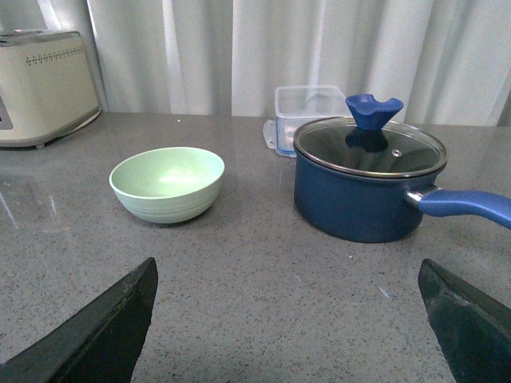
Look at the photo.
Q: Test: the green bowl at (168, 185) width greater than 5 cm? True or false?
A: true
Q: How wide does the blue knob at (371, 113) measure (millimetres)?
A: The blue knob at (371, 113): about 48 mm.
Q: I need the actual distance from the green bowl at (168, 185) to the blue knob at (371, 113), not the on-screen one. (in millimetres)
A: I'd say 277 mm.
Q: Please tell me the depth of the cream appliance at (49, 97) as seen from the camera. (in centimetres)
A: The cream appliance at (49, 97) sits about 59.3 cm away.
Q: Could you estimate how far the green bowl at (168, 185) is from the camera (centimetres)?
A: Its depth is about 44.3 cm.
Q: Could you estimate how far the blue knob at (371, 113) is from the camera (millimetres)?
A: Approximately 334 mm.
